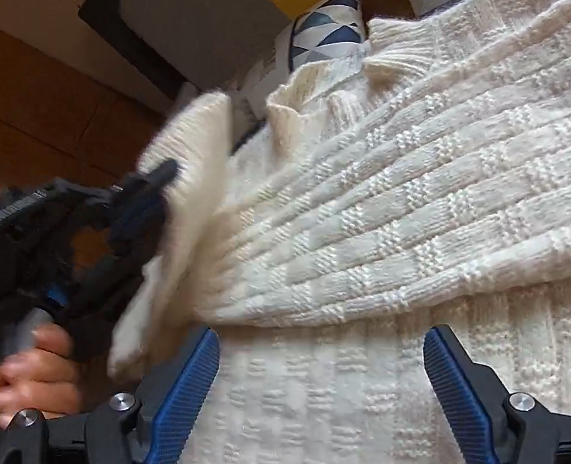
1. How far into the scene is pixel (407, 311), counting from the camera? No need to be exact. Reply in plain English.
About 14 centimeters.
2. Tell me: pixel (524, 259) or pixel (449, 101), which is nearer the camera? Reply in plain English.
Pixel (524, 259) sits closer.
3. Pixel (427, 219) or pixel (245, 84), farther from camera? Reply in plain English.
Pixel (245, 84) is the farther one.
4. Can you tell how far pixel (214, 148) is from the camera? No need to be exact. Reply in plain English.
Looks like 24 centimeters.
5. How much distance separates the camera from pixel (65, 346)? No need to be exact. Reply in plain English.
Close to 21 centimeters.
